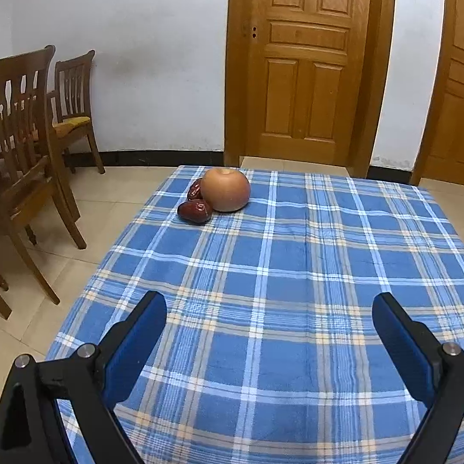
Looking at the picture, what's the actual width of the large round orange-brown fruit at (225, 188)?
approx. 74 mm
Can you tell me whether the smaller dark red fruit at (197, 212) or the blue checked cloth is closer to the camera?
the blue checked cloth
